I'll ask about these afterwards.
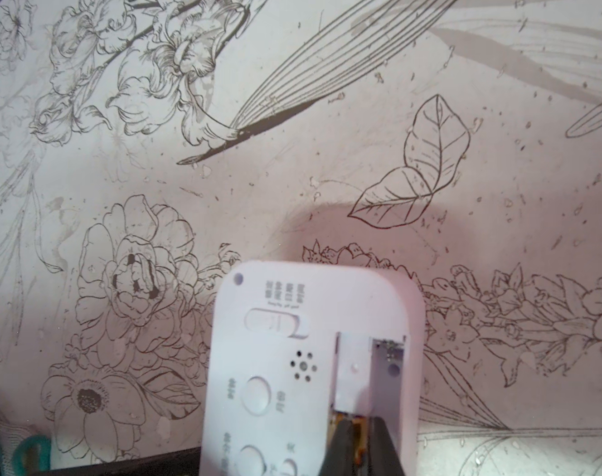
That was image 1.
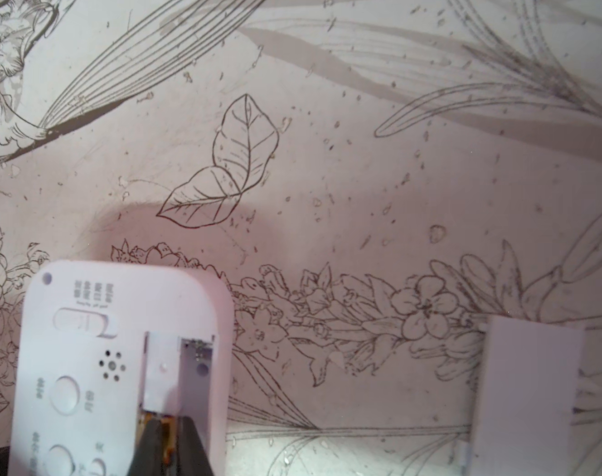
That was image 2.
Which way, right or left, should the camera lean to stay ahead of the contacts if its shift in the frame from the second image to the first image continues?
right
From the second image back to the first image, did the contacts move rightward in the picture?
yes
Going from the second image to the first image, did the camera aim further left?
yes
